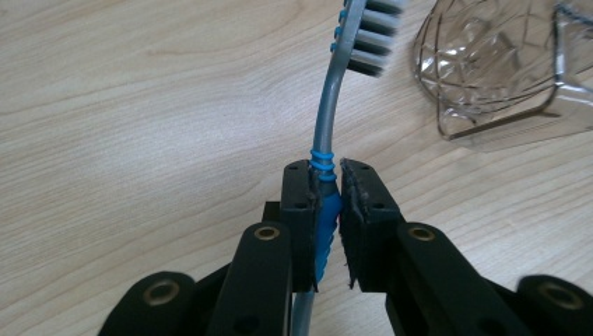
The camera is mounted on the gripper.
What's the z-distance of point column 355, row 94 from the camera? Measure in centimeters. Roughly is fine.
18 centimeters
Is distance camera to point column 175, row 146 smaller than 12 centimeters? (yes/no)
no
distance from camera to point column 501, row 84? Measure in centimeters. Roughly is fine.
12 centimeters
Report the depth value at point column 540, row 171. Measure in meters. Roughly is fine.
0.18 meters
